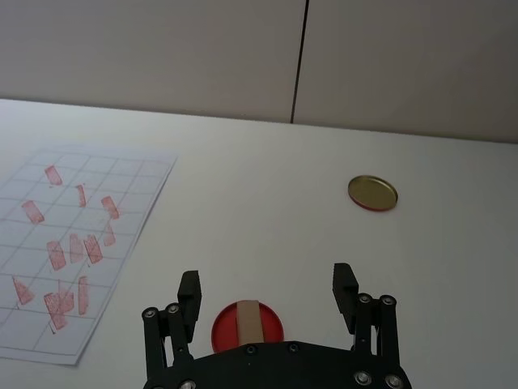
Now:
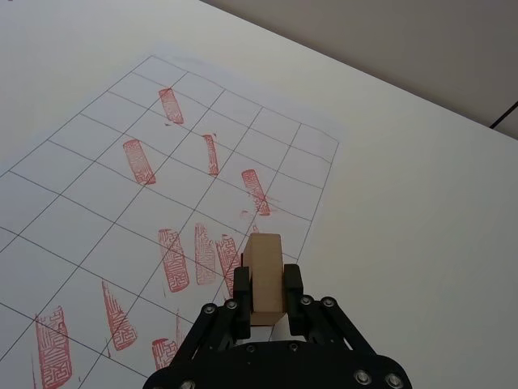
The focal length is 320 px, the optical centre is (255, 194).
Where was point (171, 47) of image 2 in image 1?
[53, 143]
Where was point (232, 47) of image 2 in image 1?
[95, 132]
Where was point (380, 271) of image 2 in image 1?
[187, 228]
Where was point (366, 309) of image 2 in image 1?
[177, 250]
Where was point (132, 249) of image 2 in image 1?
[30, 256]
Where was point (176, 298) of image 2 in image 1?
[58, 272]
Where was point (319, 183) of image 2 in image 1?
[150, 192]
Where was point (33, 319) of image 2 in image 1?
out of view
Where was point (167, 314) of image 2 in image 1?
[53, 282]
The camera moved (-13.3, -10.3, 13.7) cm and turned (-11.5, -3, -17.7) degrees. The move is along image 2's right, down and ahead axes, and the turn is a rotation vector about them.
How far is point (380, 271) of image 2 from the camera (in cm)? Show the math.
Match in image 1: (187, 228)
Lens distortion: small
Corrected for the turn = (187, 228) rotated by (11.5, 3, 17.7) degrees = (207, 145)
Shift in x = 207 - 380 = -173 px
Pixels from centre = 207 - 255 = -48 px
Depth = (focal length * move right - pixels from centre * move ahead) / shift = (320 * (-13.3) - (-48) * 13.7) / (-173) = (-4256 - (-657.6)) / (-173) = -3598.4 / (-173) = 20.8 cm
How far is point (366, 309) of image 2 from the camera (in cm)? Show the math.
Match in image 1: (177, 250)
Lens distortion: small
Corrected for the turn = (177, 250) rotated by (11.5, 3, 17.7) degrees = (192, 163)
Shift in x = 192 - 366 = -174 px
Pixels from centre = 192 - 255 = -63 px
Depth = (focal length * move right - pixels from centre * move ahead) / shift = (320 * (-13.3) - (-63) * 13.7) / (-174) = (-4256 - (-863.1)) / (-174) = -3392.9 / (-174) = 19.5 cm
